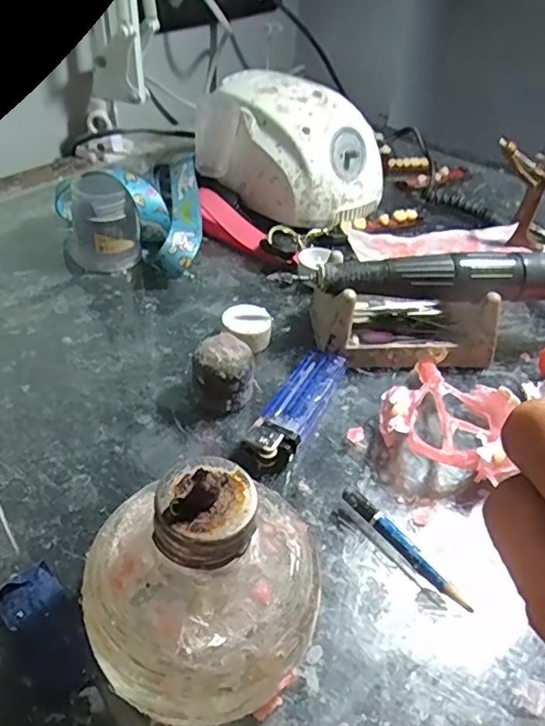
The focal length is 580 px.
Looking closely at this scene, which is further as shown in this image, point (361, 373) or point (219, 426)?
point (361, 373)

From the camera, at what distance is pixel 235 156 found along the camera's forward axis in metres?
0.439

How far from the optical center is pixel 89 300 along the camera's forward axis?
1.164 ft

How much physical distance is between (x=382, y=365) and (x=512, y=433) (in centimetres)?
19.2

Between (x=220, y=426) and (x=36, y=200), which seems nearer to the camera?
(x=220, y=426)

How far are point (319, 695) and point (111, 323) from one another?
0.228 meters

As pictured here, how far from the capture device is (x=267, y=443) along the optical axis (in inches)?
10.29

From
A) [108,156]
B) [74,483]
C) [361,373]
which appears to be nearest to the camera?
[74,483]

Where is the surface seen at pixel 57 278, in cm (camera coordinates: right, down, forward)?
(-13.8, -5.4, 37.0)

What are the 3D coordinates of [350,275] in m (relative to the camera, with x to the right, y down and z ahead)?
(0.042, -0.047, 0.313)

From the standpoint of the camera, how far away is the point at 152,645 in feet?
0.530

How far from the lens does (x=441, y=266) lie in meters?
0.317

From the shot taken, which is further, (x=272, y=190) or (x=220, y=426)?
(x=272, y=190)

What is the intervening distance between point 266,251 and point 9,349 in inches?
6.90

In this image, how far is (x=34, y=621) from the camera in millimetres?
203

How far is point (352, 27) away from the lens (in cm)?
68.8

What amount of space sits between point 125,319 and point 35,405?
0.080 m

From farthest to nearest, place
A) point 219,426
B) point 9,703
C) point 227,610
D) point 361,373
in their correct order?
1. point 361,373
2. point 219,426
3. point 9,703
4. point 227,610

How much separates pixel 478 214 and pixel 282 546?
0.383 metres

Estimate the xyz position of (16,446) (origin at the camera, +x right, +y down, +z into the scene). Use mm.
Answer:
(-118, 39, 267)

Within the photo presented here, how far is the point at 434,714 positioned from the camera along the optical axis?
19.3 cm

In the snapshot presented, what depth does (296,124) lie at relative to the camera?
418mm

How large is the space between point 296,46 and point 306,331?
50.1 cm
